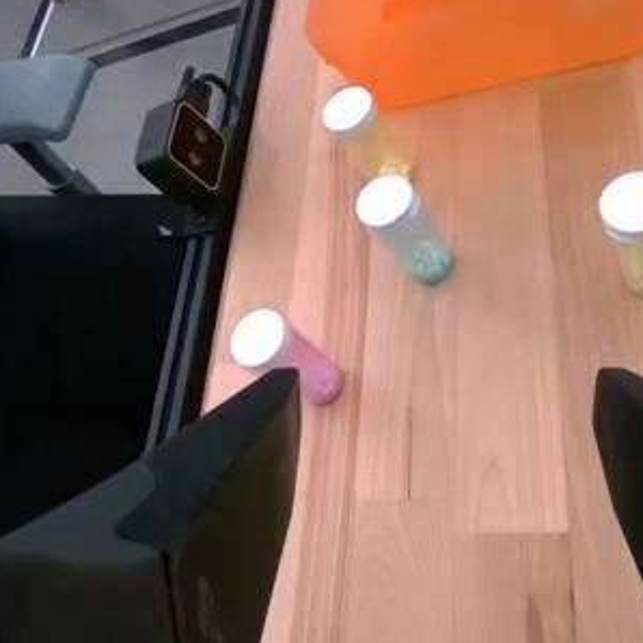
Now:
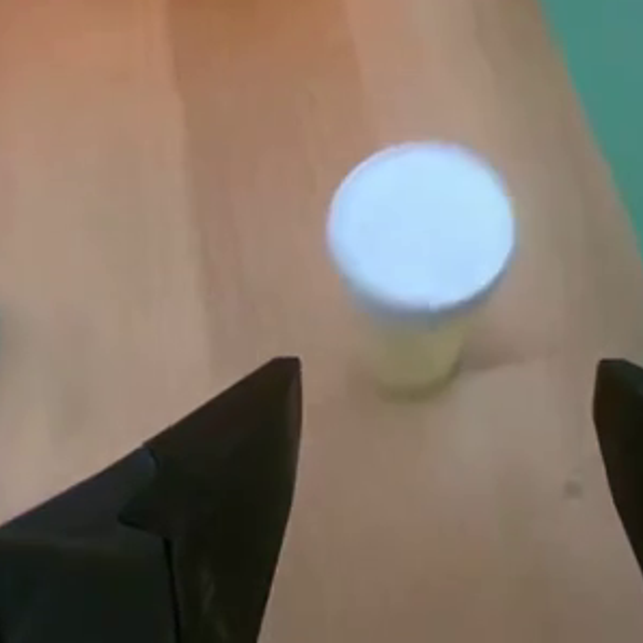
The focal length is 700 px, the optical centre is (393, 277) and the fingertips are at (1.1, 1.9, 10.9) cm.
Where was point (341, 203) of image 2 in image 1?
[606, 195]
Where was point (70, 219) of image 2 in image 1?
[489, 212]
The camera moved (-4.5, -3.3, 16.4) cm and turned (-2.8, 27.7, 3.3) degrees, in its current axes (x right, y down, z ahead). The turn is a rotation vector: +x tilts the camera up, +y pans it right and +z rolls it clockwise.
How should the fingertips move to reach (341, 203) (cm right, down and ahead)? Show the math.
Match in image 1: (606, 195)
Lens distortion: small
With the camera's turn undone = (606, 195) rotated by (2.8, -27.7, -3.3) degrees = (254, 160)
Shift in x = 254 - 341 = -87 px
Pixels from centre = 254 - 393 = -139 px
Depth = (focal length * move right - pixels from centre * move ahead) / shift = (700 * (-4.5) - (-139) * 16.4) / (-87) = (-3150 - (-2279.6)) / (-87) = -870.4 / (-87) = 10.0 cm
Right of the camera = (x - centre x) * depth / focal length = (341 - 393) * 10.0 / 700 = -0.7 cm
Down from the camera = (y - centre y) * depth / focal length = (203 - 277) * 10.0 / 700 = -1.1 cm
Offset = (right, down, depth) - fingertips = (-0.7, -1.1, 10.0) - (1.1, 1.9, 10.9) = (-1.8, -3.0, -0.9) cm
Between the fingers? no
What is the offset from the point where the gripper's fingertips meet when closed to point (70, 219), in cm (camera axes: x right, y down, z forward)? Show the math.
Match in image 1: (489, 212)
Lens distortion: small
With the camera's turn undone = (489, 212) rotated by (2.8, -27.7, -3.3) degrees = (134, 177)
Shift in x = 134 - 70 = 64 px
Pixels from centre = 134 - 393 = -259 px
Depth = (focal length * move right - pixels from centre * move ahead) / shift = (700 * (-4.5) - (-259) * 16.4) / 64 = (-3150 - (-4247.6)) / 64 = 1097.6 / 64 = 17.1 cm
Right of the camera = (x - centre x) * depth / focal length = (70 - 393) * 17.1 / 700 = -7.9 cm
Down from the camera = (y - centre y) * depth / focal length = (219 - 277) * 17.1 / 700 = -1.4 cm
Offset = (right, down, depth) - fingertips = (-7.9, -1.4, 17.1) - (1.1, 1.9, 10.9) = (-9.0, -3.3, 6.2) cm
Between the fingers? no
